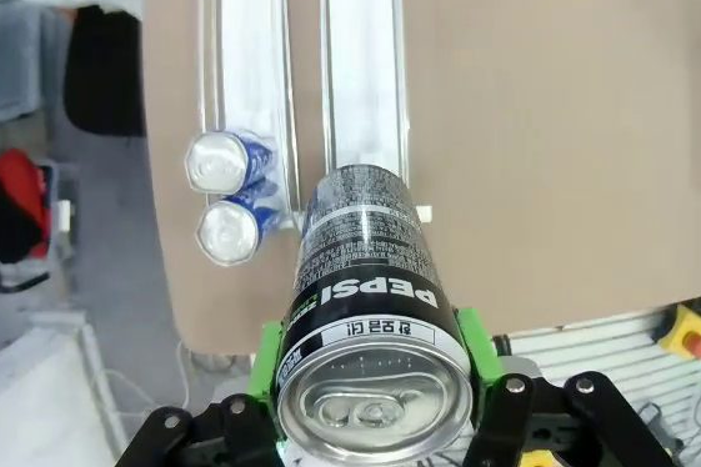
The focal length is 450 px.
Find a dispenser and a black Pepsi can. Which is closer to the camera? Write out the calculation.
Dispenser: pixel (360, 50), depth ≈ 45.3 cm
Black Pepsi can: pixel (365, 265), depth ≈ 13.4 cm
Comparison: 13.4 < 45.3
Answer: black Pepsi can
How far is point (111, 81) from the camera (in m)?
0.948
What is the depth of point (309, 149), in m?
0.473
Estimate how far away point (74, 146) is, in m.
1.390
